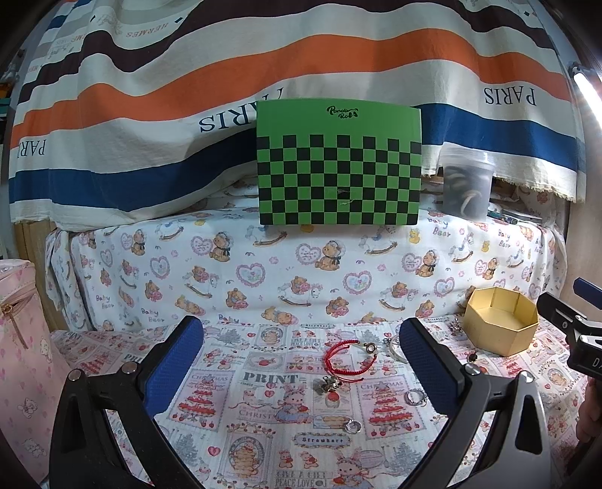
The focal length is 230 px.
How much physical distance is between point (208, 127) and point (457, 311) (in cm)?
43.5

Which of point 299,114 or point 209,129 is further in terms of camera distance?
point 209,129

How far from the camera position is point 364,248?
0.865ft

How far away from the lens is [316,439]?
135 millimetres

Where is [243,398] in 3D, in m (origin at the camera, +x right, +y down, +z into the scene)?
(-0.051, 0.134, 0.174)

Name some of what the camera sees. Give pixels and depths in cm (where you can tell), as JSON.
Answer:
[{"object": "red cord bracelet", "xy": [350, 361]}, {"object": "small metal charm", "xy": [328, 384], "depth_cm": 18.7}, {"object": "small silver ring", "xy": [353, 426]}]

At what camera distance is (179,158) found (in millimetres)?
243

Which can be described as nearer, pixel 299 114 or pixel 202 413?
pixel 202 413

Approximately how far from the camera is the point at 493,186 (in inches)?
13.85

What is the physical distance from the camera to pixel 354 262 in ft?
0.885

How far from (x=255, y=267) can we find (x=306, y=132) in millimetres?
163

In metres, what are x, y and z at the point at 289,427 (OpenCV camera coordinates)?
(-0.008, 0.142, 0.146)

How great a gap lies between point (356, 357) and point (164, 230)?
0.280m

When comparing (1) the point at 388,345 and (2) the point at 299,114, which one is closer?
(2) the point at 299,114

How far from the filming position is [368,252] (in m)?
0.266

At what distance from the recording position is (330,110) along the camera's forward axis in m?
0.193

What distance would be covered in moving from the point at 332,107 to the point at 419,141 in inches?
3.82

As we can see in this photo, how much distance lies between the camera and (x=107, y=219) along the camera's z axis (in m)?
0.267
